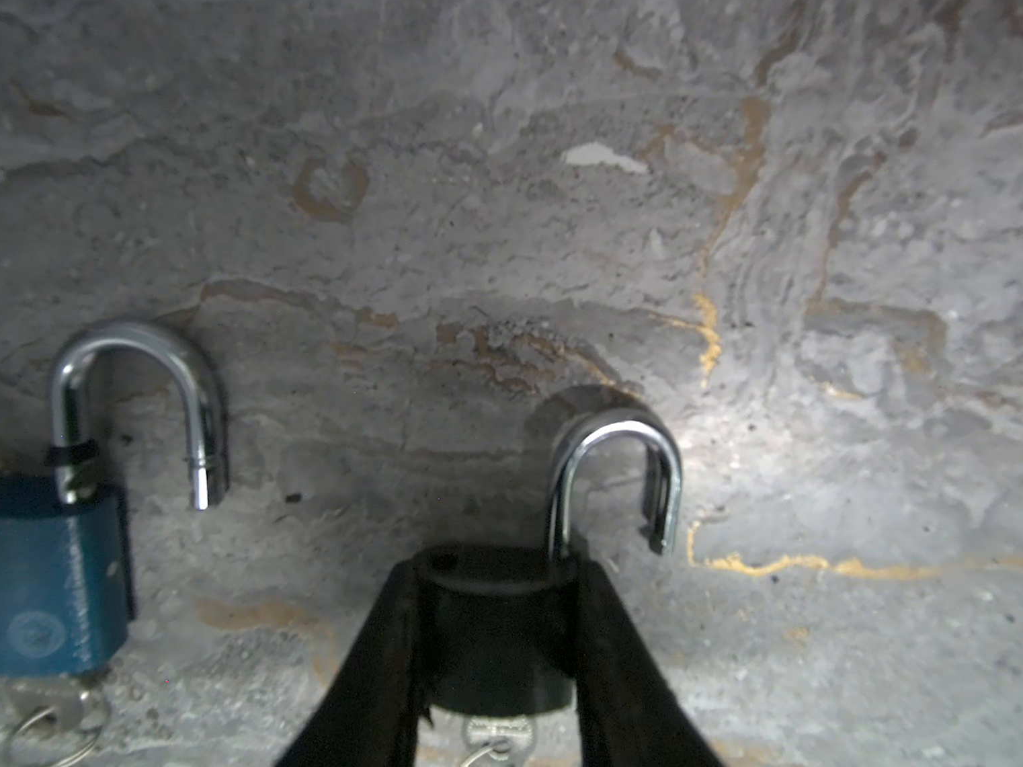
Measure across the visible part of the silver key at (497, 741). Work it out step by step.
Actual size ≈ 1.6 cm
Edge pixels: (464, 741), (534, 741)
Size in the image = 534 − 464 = 70 px
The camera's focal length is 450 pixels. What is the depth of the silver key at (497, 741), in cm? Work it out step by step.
Depth = focal length × actual size / size in the image = 450 × 1.6 / 70 = 10.3 cm
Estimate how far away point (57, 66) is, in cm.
8.5
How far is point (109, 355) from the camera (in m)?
0.09
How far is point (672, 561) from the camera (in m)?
0.09
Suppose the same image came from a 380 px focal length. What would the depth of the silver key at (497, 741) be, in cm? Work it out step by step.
Depth = focal length × actual size / size in the image = 380 × 1.6 / 70 = 8.7 cm
